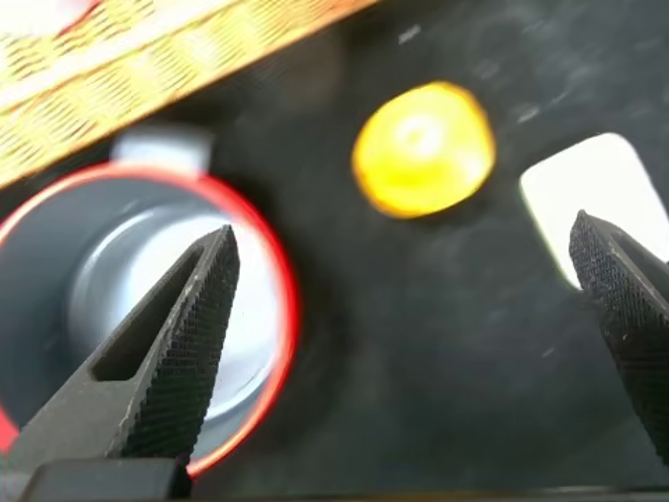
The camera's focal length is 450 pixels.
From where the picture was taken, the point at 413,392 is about 27 centimeters away.
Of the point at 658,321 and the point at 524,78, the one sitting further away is the point at 524,78.
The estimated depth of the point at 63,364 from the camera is 27 centimeters.
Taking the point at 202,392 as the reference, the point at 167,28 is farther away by 12 centimeters.
